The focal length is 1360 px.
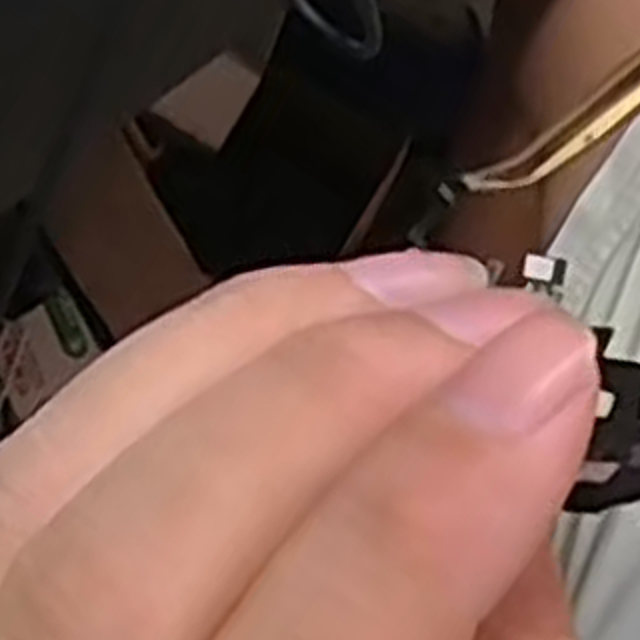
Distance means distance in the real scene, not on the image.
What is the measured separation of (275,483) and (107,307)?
0.66 m

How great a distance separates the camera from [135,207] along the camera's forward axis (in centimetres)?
77.1

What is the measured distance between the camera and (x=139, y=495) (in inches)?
5.01

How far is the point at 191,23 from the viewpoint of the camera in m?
0.40

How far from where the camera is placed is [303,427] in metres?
0.13

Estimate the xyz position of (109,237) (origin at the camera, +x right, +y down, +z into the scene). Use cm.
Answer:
(-12.1, -4.8, 77.3)

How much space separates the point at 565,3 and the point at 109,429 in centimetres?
53.2

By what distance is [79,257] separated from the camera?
30.54 inches

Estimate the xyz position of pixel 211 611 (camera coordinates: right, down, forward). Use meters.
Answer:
(-0.010, 0.026, 0.123)

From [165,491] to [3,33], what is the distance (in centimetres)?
30.1

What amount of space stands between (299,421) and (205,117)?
0.79 m

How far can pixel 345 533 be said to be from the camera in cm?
11.7

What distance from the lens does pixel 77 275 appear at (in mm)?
776

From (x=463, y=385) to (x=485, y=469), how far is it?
1.0 cm

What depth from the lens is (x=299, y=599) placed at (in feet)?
0.38

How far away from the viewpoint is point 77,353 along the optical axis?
2.569ft

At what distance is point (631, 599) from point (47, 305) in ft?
1.38

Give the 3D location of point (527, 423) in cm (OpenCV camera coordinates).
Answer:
(1.8, 0.9, 12.4)
